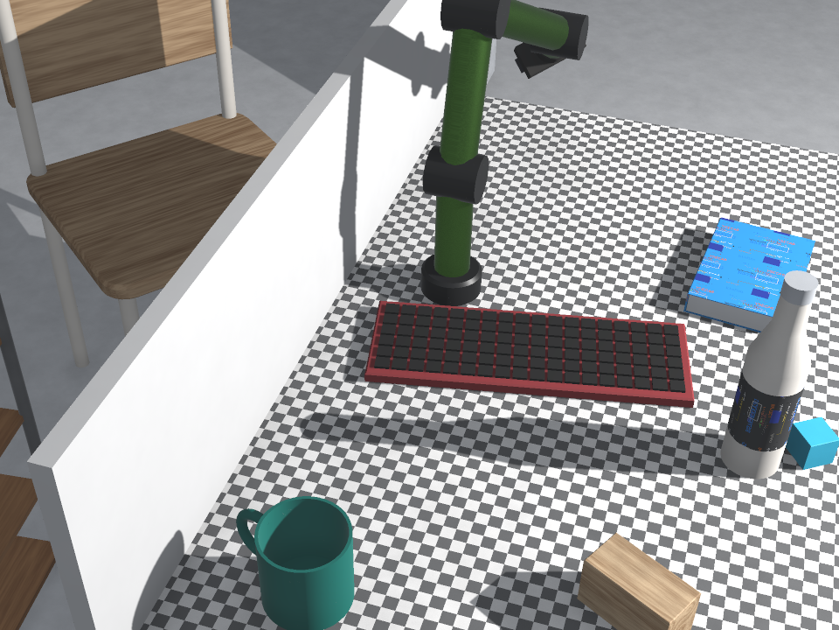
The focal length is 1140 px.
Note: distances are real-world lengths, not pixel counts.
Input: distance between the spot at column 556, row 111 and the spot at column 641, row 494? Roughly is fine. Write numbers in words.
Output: seventy-seven centimetres
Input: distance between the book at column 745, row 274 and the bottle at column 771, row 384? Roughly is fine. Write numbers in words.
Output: thirty-three centimetres
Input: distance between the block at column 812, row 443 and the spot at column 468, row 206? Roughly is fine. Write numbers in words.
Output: forty-five centimetres
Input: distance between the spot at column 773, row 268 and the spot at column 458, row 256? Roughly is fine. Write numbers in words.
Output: thirty-nine centimetres
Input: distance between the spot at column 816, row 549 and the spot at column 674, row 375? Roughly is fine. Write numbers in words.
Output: twenty-five centimetres
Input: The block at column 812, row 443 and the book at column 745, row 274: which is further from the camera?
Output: the book
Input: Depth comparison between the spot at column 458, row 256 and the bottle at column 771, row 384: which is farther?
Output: the spot at column 458, row 256
